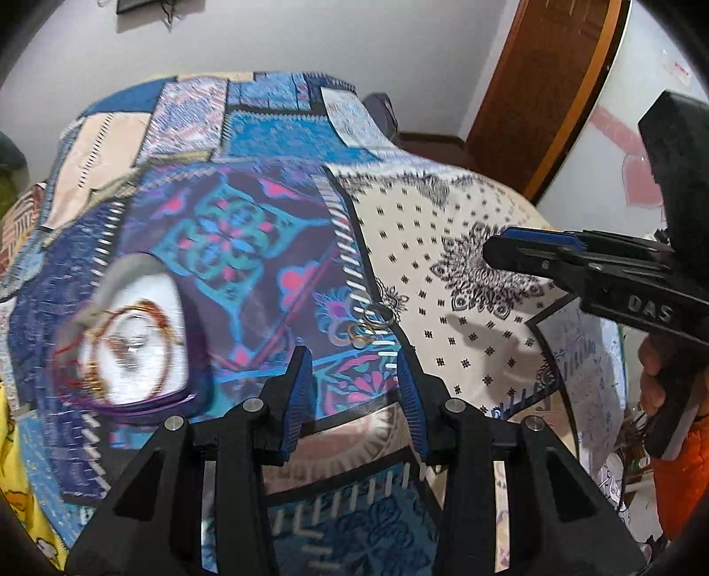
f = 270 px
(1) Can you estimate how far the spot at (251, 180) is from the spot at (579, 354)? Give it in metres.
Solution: 0.316
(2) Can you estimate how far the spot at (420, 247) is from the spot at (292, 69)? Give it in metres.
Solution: 1.357
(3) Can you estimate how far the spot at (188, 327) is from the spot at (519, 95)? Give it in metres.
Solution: 2.071
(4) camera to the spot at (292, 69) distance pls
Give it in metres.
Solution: 1.016
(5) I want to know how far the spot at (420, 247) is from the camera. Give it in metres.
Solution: 0.238
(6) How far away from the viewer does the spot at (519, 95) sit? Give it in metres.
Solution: 1.234
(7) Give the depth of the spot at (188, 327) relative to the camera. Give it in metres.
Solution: 0.120
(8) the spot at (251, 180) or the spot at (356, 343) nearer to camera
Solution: spot at (356, 343)
